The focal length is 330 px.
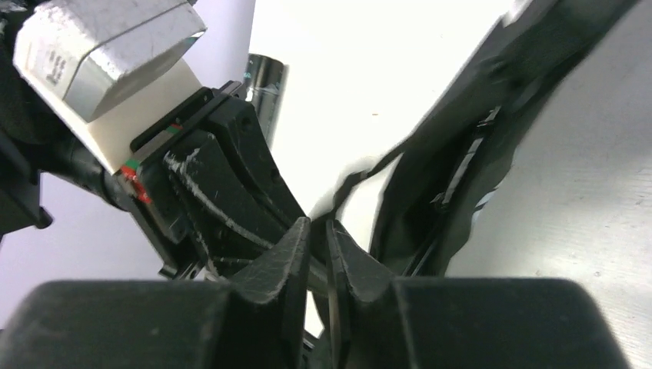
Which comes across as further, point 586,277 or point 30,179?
point 586,277

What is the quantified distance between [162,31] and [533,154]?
326 millimetres

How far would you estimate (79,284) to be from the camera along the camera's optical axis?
33 mm

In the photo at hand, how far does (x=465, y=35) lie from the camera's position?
1.231 ft

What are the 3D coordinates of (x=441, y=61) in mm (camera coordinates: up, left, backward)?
(145, -140, -394)

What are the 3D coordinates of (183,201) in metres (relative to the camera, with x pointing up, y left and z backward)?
(-0.008, 0.061, -0.144)

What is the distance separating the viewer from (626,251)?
0.852ft

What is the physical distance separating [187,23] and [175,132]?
45mm

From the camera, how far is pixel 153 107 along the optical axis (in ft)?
0.46

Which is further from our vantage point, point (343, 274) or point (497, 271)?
point (497, 271)

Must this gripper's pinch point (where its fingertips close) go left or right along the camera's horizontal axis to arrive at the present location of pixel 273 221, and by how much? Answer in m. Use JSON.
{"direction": "left", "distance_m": 0.022}

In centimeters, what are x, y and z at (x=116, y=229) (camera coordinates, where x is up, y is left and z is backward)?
(-9.1, 41.1, -65.8)

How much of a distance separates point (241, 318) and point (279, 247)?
0.06 m

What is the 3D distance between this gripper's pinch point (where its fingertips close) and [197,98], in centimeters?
7.9

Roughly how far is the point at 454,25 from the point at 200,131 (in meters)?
0.36

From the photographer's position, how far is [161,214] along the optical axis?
0.14 metres

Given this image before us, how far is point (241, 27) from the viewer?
74.1cm

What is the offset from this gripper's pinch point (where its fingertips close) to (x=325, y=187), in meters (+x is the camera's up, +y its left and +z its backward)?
(0.013, -0.006, -0.374)

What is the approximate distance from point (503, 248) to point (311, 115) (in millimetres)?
357

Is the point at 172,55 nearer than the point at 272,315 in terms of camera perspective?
No

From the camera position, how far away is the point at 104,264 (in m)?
0.66

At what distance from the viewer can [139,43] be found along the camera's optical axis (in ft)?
0.34

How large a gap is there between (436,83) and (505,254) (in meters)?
0.21

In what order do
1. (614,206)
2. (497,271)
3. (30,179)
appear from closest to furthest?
(30,179)
(614,206)
(497,271)

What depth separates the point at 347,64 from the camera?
1.681 feet

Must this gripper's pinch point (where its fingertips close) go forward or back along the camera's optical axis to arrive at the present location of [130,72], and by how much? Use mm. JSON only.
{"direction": "back", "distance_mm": 46}

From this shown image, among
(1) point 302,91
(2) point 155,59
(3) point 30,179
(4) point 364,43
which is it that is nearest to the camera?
(2) point 155,59
